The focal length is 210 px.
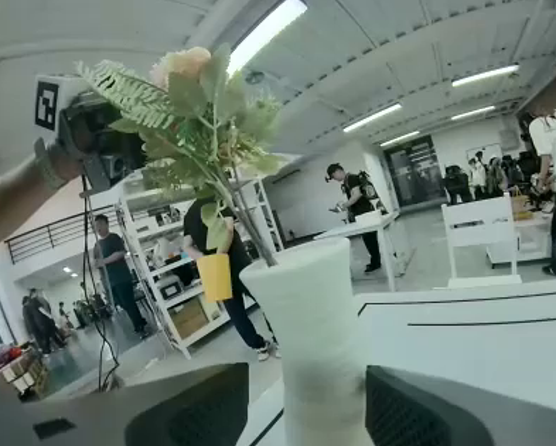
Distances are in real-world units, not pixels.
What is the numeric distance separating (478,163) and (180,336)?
6.074 meters

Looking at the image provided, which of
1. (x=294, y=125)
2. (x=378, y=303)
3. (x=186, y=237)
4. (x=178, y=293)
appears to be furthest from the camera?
(x=294, y=125)

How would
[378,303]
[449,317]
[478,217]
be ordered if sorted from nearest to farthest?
1. [449,317]
2. [378,303]
3. [478,217]

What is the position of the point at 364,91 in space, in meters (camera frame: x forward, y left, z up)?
(3.379, -1.428, 2.370)

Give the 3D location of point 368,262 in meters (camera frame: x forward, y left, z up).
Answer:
(3.000, -1.371, -0.576)

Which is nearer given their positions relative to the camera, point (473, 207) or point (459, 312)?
point (459, 312)

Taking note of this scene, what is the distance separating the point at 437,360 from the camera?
19.1 cm

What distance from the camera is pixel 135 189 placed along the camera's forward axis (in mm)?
2290

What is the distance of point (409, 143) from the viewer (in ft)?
17.434

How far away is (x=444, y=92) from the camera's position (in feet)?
11.559

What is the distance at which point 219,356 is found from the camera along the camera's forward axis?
76.76 inches

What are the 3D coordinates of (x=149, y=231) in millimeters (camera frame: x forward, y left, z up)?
(2149, 1371, -52)

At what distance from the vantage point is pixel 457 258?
2.021m

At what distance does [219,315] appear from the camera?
264.4 cm

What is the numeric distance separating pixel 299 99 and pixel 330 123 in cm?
146.5

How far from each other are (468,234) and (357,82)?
3201 millimetres

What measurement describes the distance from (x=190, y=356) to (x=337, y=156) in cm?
520.3

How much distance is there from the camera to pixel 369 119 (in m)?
3.677

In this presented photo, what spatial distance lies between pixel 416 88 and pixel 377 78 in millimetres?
1190

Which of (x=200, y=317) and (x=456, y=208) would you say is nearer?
(x=456, y=208)

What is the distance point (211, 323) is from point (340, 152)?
15.831 ft

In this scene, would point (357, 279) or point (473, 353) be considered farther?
point (357, 279)

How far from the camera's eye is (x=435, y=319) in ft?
0.886
